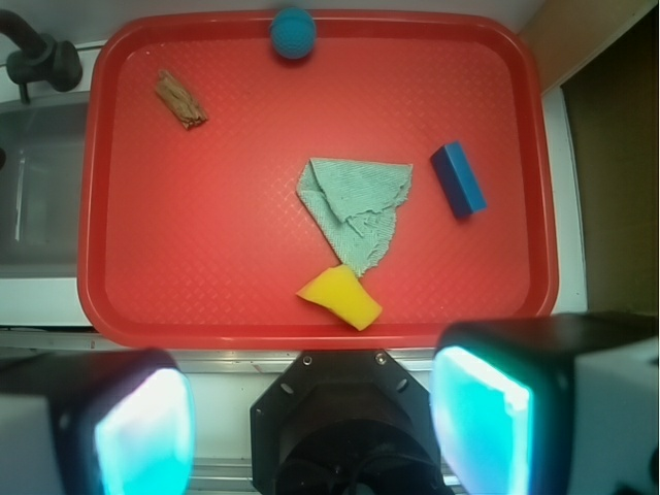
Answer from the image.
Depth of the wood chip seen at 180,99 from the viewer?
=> 29.1 centimetres
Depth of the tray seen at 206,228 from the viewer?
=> 29.0 centimetres
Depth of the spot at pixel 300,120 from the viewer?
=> 30.1 centimetres
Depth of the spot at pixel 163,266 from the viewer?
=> 28.7 centimetres
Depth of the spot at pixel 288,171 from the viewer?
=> 29.6 centimetres
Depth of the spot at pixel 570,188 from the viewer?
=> 30.5 centimetres
